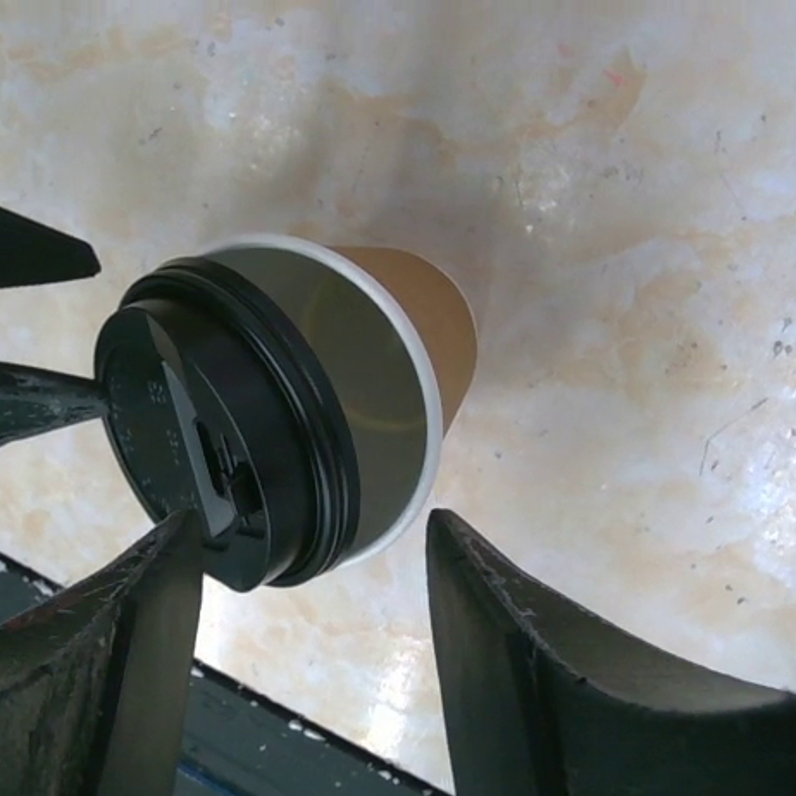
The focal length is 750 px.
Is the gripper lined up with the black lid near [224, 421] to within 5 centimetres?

yep

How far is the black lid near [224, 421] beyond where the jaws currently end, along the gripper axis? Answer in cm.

roughly 1.7 centimetres

